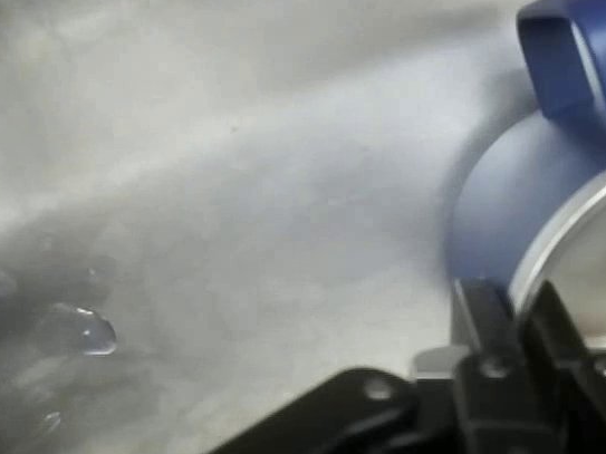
please estimate depth for the sink at <185, 165>
In inches, please. 9.2
Looking at this photo, what's the depth of the spot at <162, 47>? In inches, please. 8.9
How much farther away does the spot at <40, 12> sit than the spot at <358, 450>? In inches, please. 4.5
Is the spot at <383, 174> in excess of 5 inches from the lens? Return a boolean. true
From the sink at <185, 165>, how far is the spot at <244, 450>? In inches, please. 5.5
depth of the spot at <163, 64>
In inches, please. 9.0
What is the Euclidean distance between the spot at <358, 450> and the spot at <247, 440>? In inches, please. 0.6
Tell me how far into the scene the spot at <244, 450> sits, measured from the camera. In inches, please. 4.2
